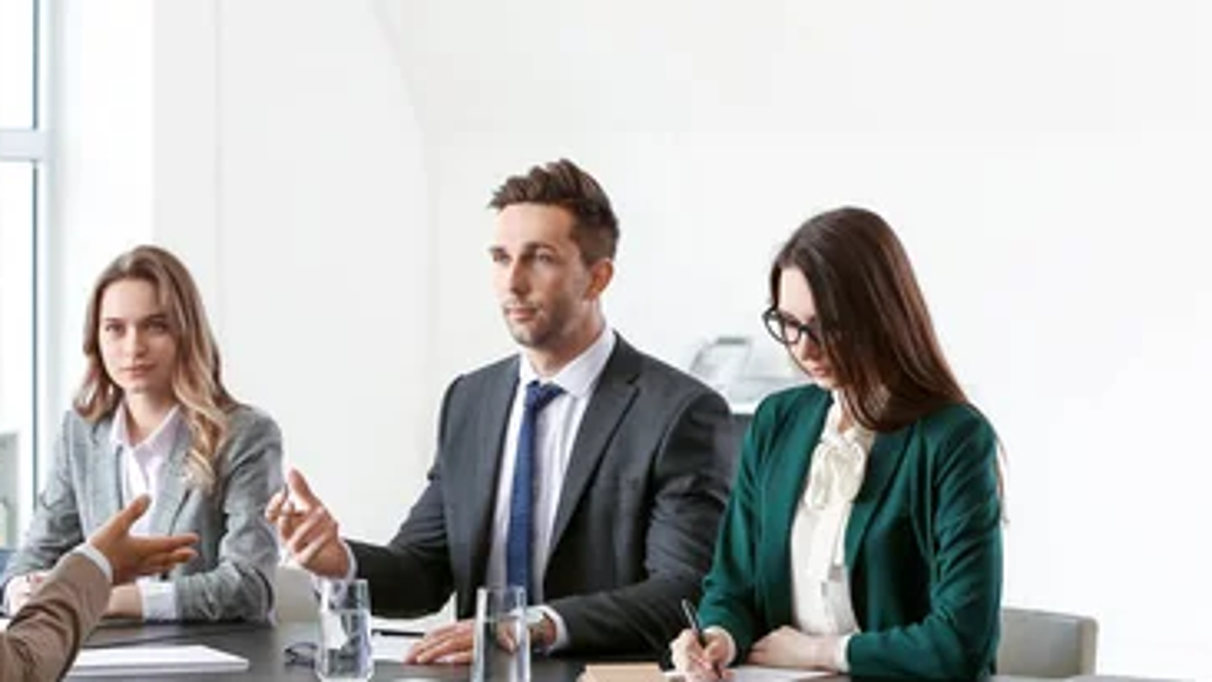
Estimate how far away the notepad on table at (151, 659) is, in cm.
430.5
